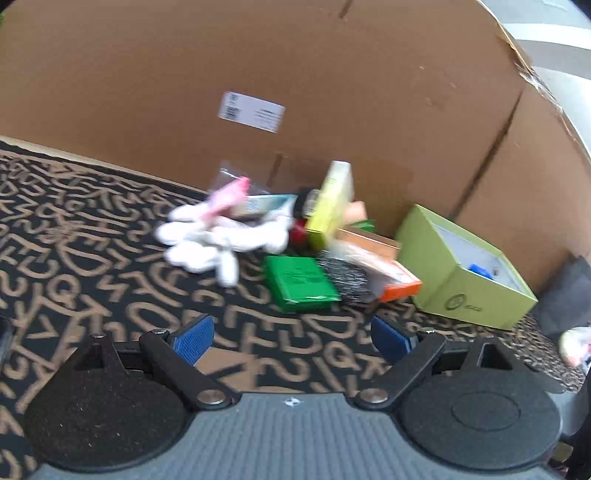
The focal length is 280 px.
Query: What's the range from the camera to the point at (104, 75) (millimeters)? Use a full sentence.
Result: Measured from the camera, the point at (104, 75) is 269 millimetres away.
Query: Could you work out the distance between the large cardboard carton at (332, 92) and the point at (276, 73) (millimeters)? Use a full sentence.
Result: The large cardboard carton at (332, 92) and the point at (276, 73) sit about 79 millimetres from each other.
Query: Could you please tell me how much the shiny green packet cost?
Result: I'm sorry, but the photo doesn't show what the green packet cost, so I can't tell.
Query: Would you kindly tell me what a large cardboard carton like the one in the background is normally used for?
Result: It is normally used for packing, storing or shipping goods.
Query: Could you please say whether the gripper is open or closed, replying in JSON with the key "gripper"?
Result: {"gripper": "open"}
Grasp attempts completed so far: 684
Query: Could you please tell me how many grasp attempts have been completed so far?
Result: So far, 684 grasp attempts have been completed.
